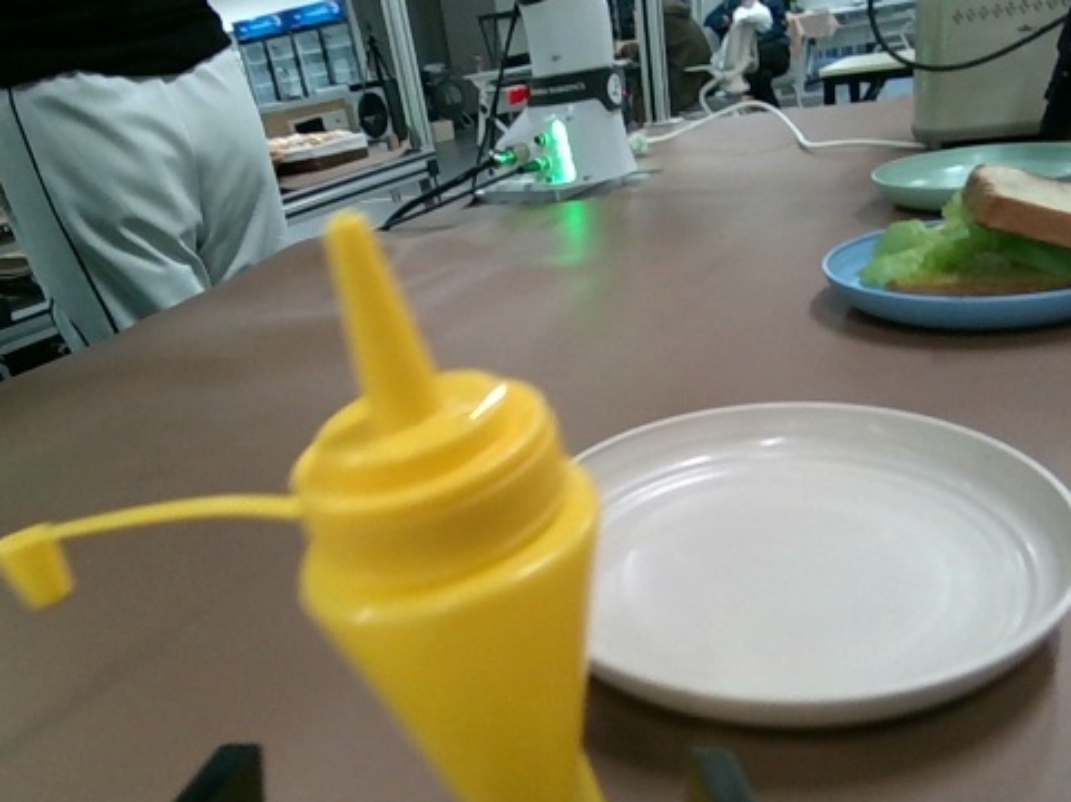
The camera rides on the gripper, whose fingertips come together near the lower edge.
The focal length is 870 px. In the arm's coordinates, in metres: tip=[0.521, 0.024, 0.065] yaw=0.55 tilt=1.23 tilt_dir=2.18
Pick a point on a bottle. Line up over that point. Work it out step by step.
Bottle: pixel (455, 573)
Where the gripper would land: (481, 778)
Error right in the picture: about 0.007 m (measured parallel to the ground, though from here the point appears left of the landing spot)
Error up in the picture: about -0.013 m (measured parallel to the ground, though from here the point appears above the landing spot)
Picture right, in the arm's axes = (cos(yaw), sin(yaw)) = (cos(0.55), sin(0.55)) = (0.853, 0.523)
Picture up, in the arm's axes = (-sin(yaw), cos(yaw)) = (-0.523, 0.853)
Move = error right * picture right + error up * picture up = 0.007 * (0.853, 0.523) + (-0.013) * (-0.523, 0.853) = (0.013, -0.007) m
Goal = tip + move = (0.521, 0.024) + (0.013, -0.007) = (0.534, 0.017) m
Distance to move = sqrt(0.013^2 + (-0.007)^2) = 0.015 m
Lined up to begin with (within 0.02 m)? 0.015 < 0.02, so yes
